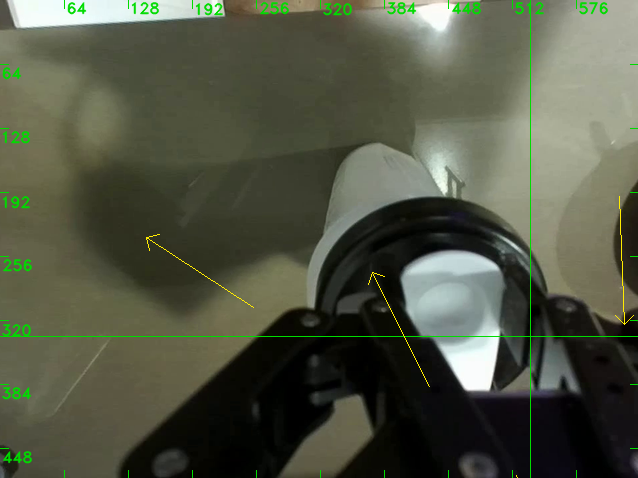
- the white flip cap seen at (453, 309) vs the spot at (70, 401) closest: white flip cap seen at (453, 309)
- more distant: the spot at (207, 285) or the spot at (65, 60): spot at (207, 285)
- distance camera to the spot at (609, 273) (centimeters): 41
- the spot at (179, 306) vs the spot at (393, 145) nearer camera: spot at (393, 145)
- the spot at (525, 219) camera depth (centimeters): 39
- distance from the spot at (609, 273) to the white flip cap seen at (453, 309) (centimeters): 32
